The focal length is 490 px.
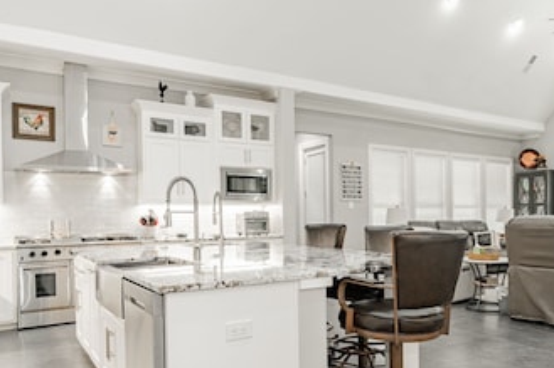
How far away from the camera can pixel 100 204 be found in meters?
6.56

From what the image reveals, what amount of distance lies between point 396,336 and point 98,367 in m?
2.37

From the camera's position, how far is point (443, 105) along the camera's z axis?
8.48 meters

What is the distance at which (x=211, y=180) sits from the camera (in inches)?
262

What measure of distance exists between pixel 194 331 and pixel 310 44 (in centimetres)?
530

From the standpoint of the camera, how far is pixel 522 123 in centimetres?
945

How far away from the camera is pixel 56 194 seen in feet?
20.9

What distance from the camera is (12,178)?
6.20 m

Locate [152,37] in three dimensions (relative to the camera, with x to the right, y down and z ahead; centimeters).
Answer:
(-134, -165, 616)

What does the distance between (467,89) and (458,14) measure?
5.77ft

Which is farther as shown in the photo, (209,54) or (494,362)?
(209,54)

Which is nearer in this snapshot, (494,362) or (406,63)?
(494,362)

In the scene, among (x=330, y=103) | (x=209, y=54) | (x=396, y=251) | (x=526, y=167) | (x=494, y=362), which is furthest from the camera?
(x=526, y=167)

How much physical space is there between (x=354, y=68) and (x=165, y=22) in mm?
2666

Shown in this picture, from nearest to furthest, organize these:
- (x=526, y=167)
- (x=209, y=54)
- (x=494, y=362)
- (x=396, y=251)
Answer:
(x=396, y=251)
(x=494, y=362)
(x=209, y=54)
(x=526, y=167)

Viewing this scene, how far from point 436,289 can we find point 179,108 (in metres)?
4.93

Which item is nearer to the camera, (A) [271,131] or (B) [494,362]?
(B) [494,362]

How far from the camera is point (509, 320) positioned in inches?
188

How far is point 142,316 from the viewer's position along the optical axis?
91.2 inches

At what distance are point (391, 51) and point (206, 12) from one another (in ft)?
8.87

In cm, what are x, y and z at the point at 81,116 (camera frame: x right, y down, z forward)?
(-216, -75, 631)

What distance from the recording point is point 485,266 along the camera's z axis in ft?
18.6

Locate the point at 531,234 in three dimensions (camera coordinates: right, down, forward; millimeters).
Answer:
(2560, 499, 4535)
